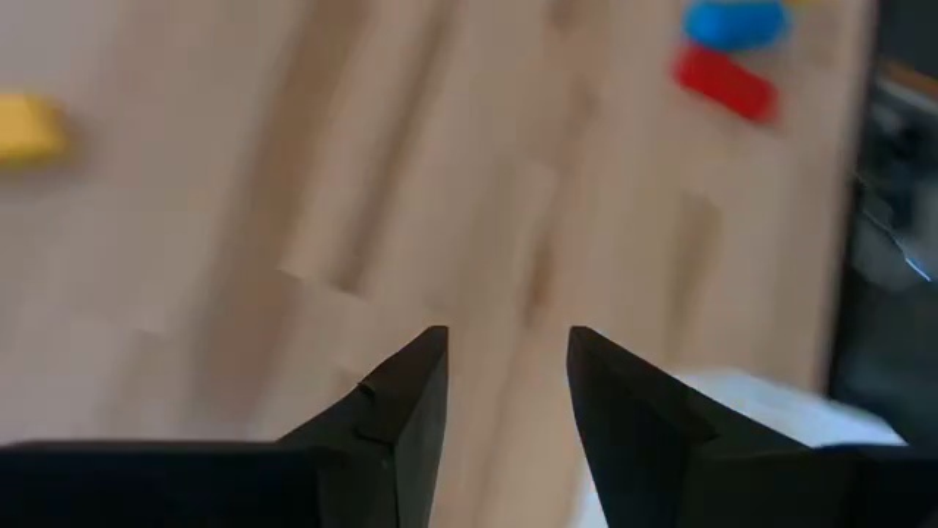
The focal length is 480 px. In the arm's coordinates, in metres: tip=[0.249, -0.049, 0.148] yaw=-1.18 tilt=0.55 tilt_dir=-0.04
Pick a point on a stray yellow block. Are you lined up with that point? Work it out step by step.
Stray yellow block: pixel (34, 141)
Spot straight below the gripper: (417, 345)
Error right in the image ~ -0.186 m
Error up in the image ~ 0.097 m
Image right, in the arm's axes = (cos(yaw), sin(yaw)) = (cos(-1.18), sin(-1.18)) = (0.381, -0.925)
Image up, in the arm's axes = (-sin(yaw), cos(yaw)) = (0.925, 0.381)
Move = error right * image right + error up * image up = -0.186 * (0.381, -0.925) + 0.097 * (0.925, 0.381) = (0.019, 0.209) m
New position = tip + move = (0.249, -0.049) + (0.019, 0.209) = (0.268, 0.160) m
Length of the move = sqrt(0.019**2 + 0.209**2) = 0.210 m
Lined up (within 0.02 m)? 0.210 >= 0.02, so no
